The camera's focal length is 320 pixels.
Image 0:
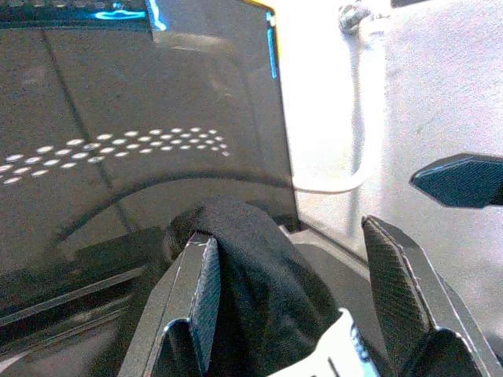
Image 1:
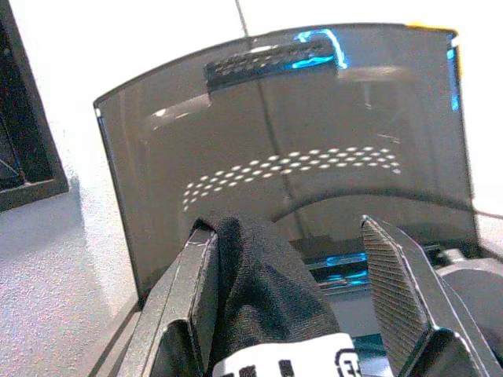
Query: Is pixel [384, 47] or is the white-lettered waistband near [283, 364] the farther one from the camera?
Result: Pixel [384, 47] is farther.
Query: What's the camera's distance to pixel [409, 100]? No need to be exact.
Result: Approximately 36 cm.
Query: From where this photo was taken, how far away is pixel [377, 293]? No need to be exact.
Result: Approximately 9 cm.
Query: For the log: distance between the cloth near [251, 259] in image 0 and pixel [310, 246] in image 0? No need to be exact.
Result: ~27 cm
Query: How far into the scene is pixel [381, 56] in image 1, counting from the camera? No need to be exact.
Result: 35 cm, roughly.
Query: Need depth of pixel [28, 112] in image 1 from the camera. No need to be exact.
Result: Its depth is about 47 cm.
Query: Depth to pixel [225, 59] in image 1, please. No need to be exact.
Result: Close to 35 cm.
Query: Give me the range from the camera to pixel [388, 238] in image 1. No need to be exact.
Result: About 9 cm.
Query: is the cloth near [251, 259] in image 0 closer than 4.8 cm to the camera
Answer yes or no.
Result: no
